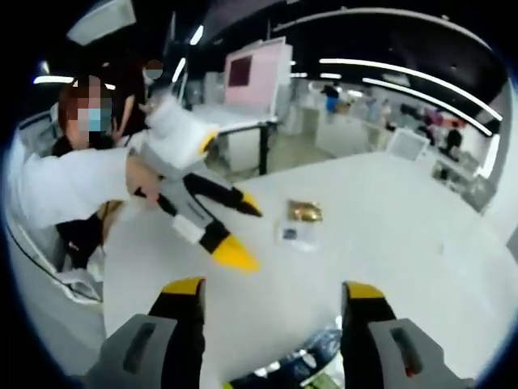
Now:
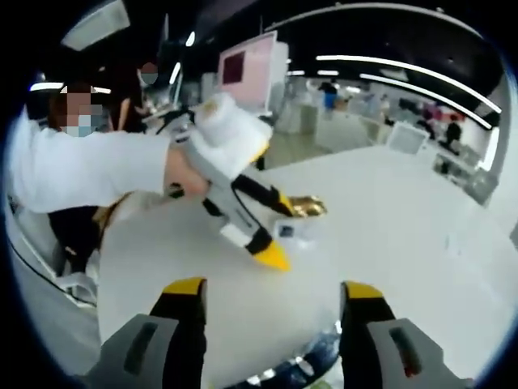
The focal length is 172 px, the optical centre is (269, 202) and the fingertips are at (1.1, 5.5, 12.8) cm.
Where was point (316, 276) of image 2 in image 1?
[317, 276]
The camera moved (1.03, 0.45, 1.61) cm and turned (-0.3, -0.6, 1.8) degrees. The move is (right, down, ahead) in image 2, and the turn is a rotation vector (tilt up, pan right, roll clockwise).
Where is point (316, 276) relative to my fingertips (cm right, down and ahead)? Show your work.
In image 1: (317, 276)
Lens distortion: small
Without the rotation = (317, 276) rotated by (0.3, 0.6, -1.8) degrees = (321, 274)
Disparity in x = 321 - 316 = 5 px, too small to triangulate
Depth by eye: about 19.6 cm
Right of the camera: about 5.9 cm
Down from the camera: about 9.4 cm
From the fingertips = (right, down, depth) - fingertips = (5.9, 9.4, 19.6) - (1.1, 5.5, 12.8) = (4.8, 3.9, 6.8) cm
Is that point where the fingertips would close? no
